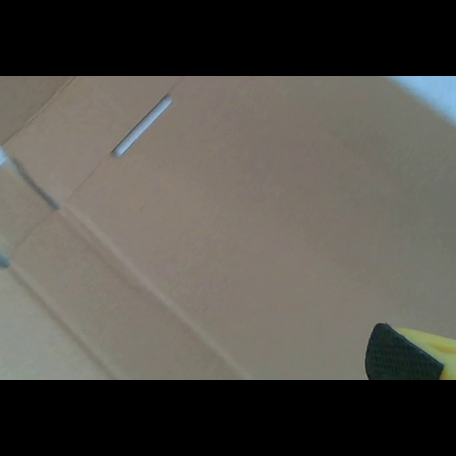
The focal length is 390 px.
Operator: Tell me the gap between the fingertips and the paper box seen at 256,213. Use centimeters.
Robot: around 17.3 cm
